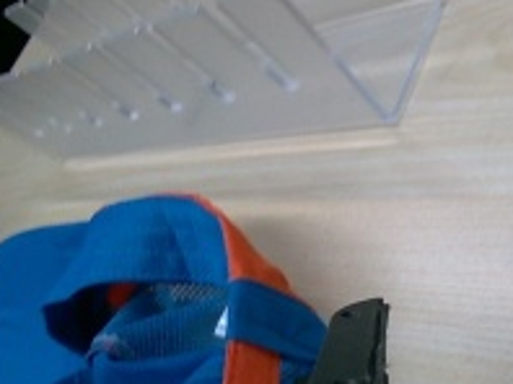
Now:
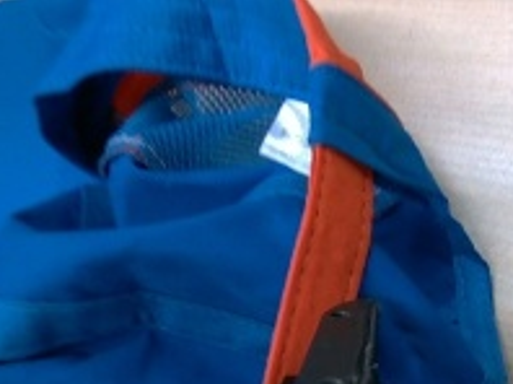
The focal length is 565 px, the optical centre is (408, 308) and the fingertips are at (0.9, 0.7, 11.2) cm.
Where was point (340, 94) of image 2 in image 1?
[251, 299]
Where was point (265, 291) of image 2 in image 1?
out of view
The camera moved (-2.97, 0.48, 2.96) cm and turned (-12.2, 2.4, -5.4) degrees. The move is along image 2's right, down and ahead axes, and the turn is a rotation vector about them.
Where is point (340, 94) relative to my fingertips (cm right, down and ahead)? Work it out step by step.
Match in image 1: (251, 299)
Lens distortion: small
With the camera's turn undone = (251, 299) rotated by (12.2, -2.4, 5.4) degrees = (227, 159)
Shift in x = 227 − 340 = -113 px
Pixels from centre = 227 − 408 = -181 px
Depth = (focal length × move right − pixels from centre × move ahead) ÷ shift = (565 × (-2.97) − (-181) × 2.96) ÷ (-113) = (-1678.05 − (-535.76)) ÷ (-113) = -1142.29 ÷ (-113) = 10.1 cm
Right of the camera = (x − centre x) × depth ÷ focal length = (340 − 408) × 10.1 ÷ 565 = -1.2 cm
Down from the camera = (y − centre y) × depth ÷ focal length = (94 − 308) × 10.1 ÷ 565 = -3.8 cm
Offset = (right, down, depth) − fingertips = (-1.2, -3.8, 10.1) − (0.9, 0.7, 11.2) = (-2.1, -4.5, -1.1) cm
Between the fingers? no
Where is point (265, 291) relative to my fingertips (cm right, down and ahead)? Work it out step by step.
Match in image 1: out of view, so can't triangulate
Estimated depth ≈ 13.1 cm
Right of the camera = (x − centre x) × depth ÷ focal length = (265 − 408) × 13.1 ÷ 565 = -3.3 cm
Down from the camera = (y − centre y) × depth ÷ focal length = (291 − 308) × 13.1 ÷ 565 = -0.4 cm
Offset = (right, down, depth) − fingertips = (-3.3, -0.4, 13.1) − (0.9, 0.7, 11.2) = (-4.2, -1.1, 1.9) cm
Between the fingers? no
